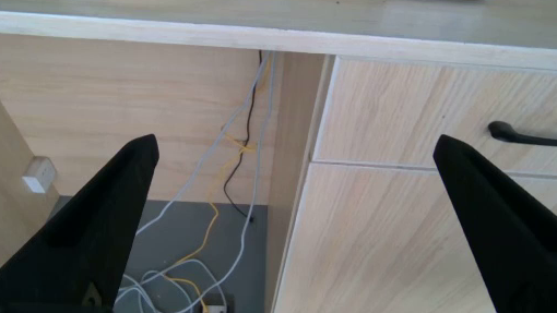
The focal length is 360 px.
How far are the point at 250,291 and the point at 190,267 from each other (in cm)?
20.0

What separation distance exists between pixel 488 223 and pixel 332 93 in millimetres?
232

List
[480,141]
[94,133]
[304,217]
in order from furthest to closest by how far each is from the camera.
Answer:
[94,133] → [304,217] → [480,141]

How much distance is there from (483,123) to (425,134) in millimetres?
53

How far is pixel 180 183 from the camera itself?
1.20 meters

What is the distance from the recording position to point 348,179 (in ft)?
1.40

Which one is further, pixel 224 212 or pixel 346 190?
pixel 224 212

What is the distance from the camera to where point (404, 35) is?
0.924 ft

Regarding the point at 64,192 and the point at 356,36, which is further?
the point at 64,192

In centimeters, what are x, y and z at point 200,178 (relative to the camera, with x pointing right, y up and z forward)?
(-25.4, -7.4, 117.3)

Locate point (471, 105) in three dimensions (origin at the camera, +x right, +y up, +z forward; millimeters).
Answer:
(175, 46, 334)

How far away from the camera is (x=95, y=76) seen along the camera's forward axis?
2.955 feet

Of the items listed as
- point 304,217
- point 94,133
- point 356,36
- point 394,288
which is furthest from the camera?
point 94,133

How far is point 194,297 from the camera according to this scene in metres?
1.06

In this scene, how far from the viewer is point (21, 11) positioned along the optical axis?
0.27 meters

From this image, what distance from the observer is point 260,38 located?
0.28 metres

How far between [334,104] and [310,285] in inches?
16.20

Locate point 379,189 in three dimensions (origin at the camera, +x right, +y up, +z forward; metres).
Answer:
(0.122, -0.041, 0.443)

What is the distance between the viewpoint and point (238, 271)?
44.14 inches

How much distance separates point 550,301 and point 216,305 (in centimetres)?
107.7

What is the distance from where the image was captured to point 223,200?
125.3cm

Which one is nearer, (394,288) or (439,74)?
(439,74)
